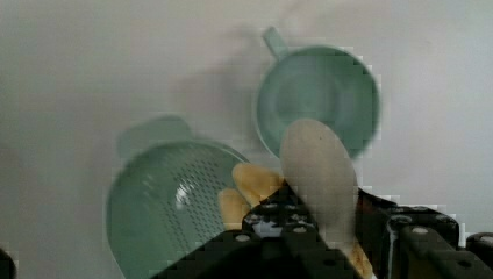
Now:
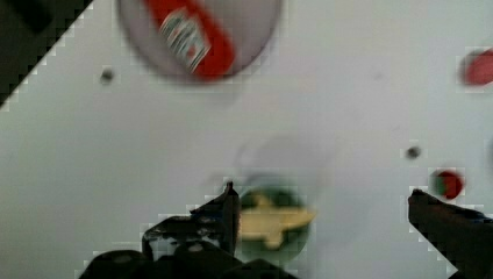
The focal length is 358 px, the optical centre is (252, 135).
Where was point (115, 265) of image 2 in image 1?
on the gripper
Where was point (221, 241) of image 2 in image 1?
on the gripper
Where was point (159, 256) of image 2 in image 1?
on the gripper
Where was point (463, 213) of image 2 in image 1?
on the gripper
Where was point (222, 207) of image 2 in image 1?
on the gripper
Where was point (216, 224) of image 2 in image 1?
on the gripper
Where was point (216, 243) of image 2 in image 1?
on the gripper
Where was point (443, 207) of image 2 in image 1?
on the gripper
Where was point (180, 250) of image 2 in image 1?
on the gripper
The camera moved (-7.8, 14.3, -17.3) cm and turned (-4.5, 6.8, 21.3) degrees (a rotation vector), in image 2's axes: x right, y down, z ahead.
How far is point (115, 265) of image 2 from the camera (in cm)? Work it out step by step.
In image 1: it moves with the camera, so can't triangulate
Estimated depth: about 9.2 cm
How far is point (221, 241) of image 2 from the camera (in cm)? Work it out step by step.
In image 1: it moves with the camera, so can't triangulate
Estimated depth: about 11.2 cm
